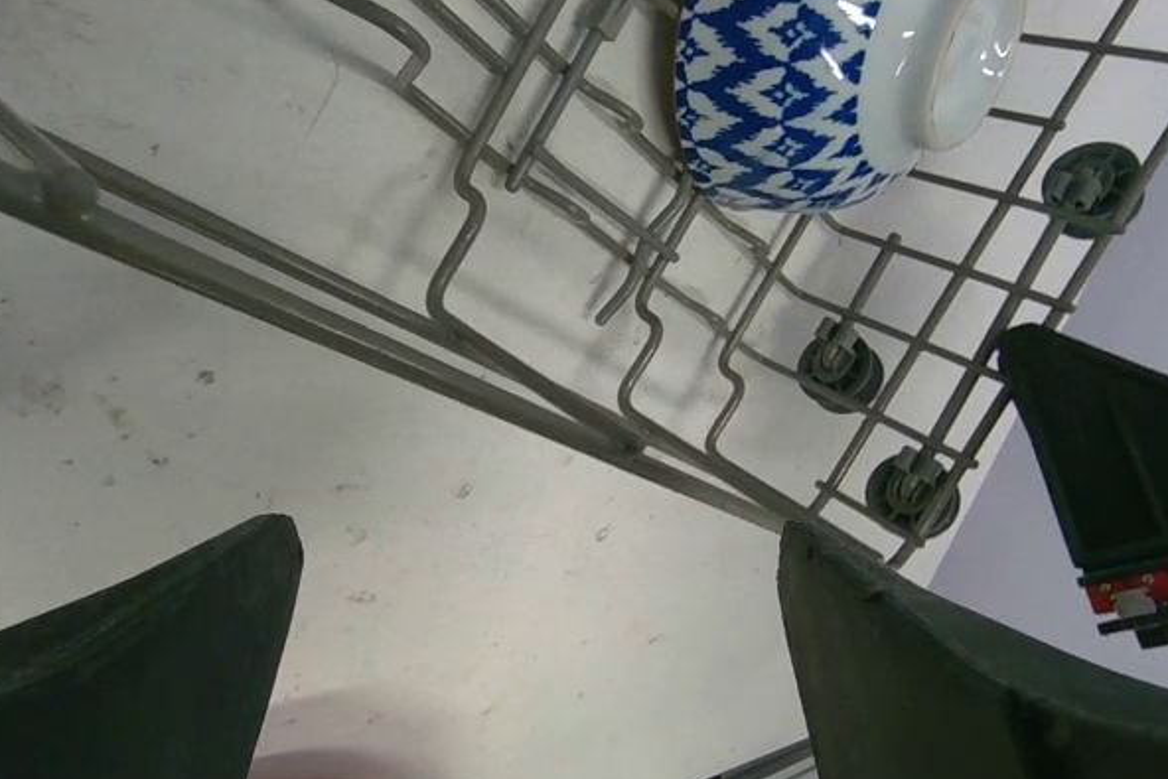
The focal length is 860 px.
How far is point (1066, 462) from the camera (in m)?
0.25
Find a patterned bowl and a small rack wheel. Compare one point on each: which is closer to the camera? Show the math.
Patterned bowl: pixel (845, 50), depth ≈ 21.0 cm
Small rack wheel: pixel (904, 484), depth ≈ 28.9 cm
Comparison: 21.0 < 28.9
Answer: patterned bowl
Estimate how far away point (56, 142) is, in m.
0.16
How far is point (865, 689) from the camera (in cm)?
10.4
